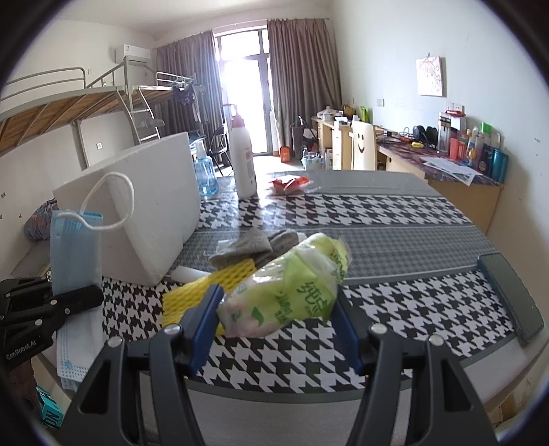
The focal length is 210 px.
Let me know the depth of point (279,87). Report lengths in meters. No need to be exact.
2.92 m
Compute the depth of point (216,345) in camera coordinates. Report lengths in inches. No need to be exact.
7 in
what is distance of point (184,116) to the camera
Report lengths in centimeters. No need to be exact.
316 cm
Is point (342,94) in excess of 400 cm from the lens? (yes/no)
No
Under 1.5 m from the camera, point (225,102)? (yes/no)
No
